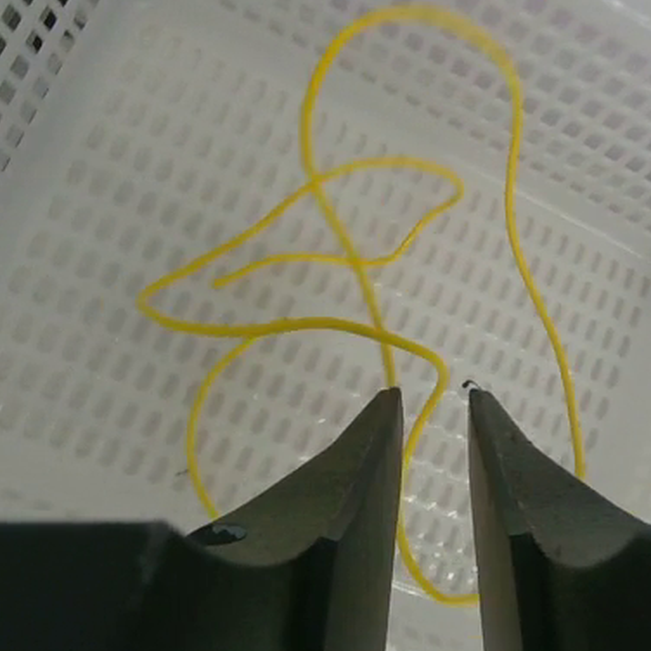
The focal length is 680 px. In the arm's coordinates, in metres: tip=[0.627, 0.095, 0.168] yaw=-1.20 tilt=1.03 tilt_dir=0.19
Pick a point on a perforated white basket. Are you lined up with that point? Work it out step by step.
Perforated white basket: pixel (96, 64)
Going straight down, the gripper lands at: (316, 415)
Offset right in the image ≈ -0.090 m
Offset up in the image ≈ 0.138 m
Image right, in the arm's axes = (cos(yaw), sin(yaw)) = (cos(-1.20), sin(-1.20)) = (0.362, -0.932)
Image up, in the arm's axes = (-sin(yaw), cos(yaw)) = (0.932, 0.362)
Move = offset right × image right + offset up × image up = -0.090 × (0.362, -0.932) + 0.138 × (0.932, 0.362) = (0.096, 0.134) m
Target = tip + move = (0.627, 0.095) + (0.096, 0.134) = (0.723, 0.229) m
Distance to move = √(0.096² + 0.134²) = 0.165 m
Lined up (within 0.02 m)? 0.165 ≥ 0.02, so no
